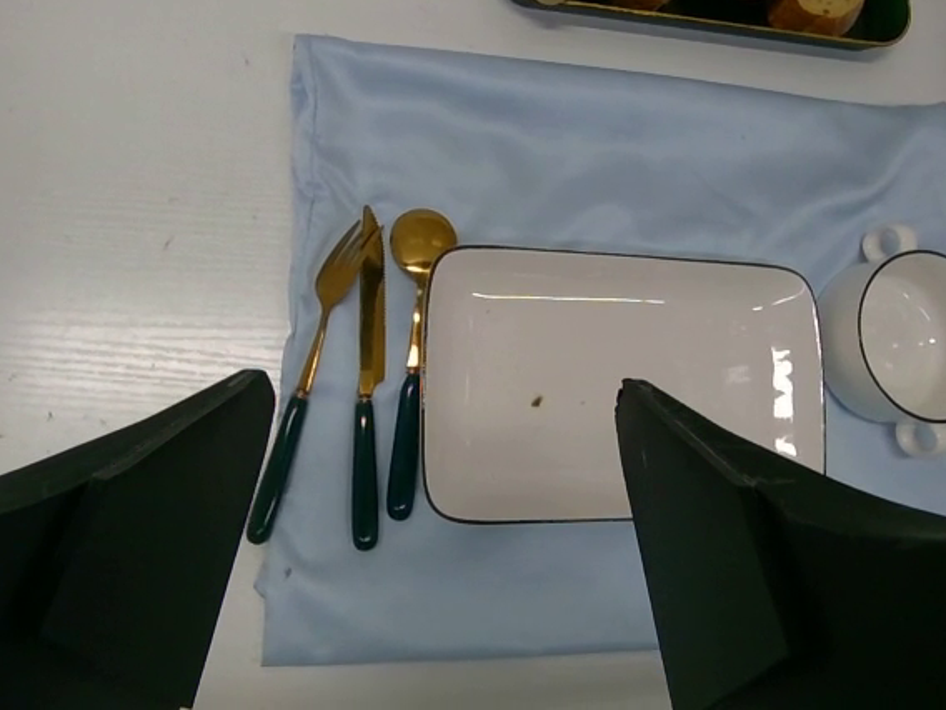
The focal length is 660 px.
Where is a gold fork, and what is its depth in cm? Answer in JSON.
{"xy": [342, 264], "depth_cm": 37.9}
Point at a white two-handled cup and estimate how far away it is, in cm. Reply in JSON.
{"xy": [908, 319], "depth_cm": 43.4}
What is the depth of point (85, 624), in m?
0.078
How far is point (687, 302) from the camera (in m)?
0.408
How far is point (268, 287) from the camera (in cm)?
37.7
